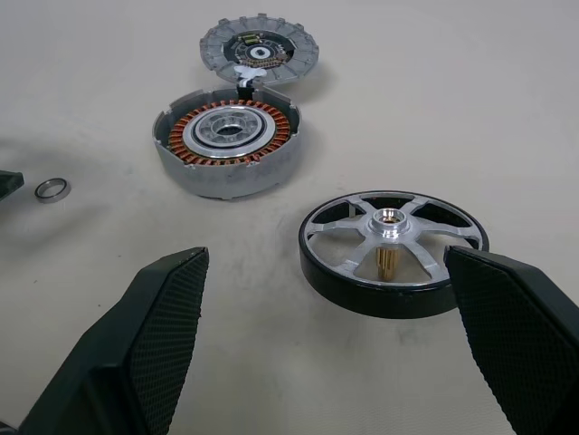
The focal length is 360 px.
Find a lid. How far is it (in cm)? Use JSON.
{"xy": [276, 45], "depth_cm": 29.3}
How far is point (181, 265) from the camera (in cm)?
8.4
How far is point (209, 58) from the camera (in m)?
0.272
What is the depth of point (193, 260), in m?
0.091
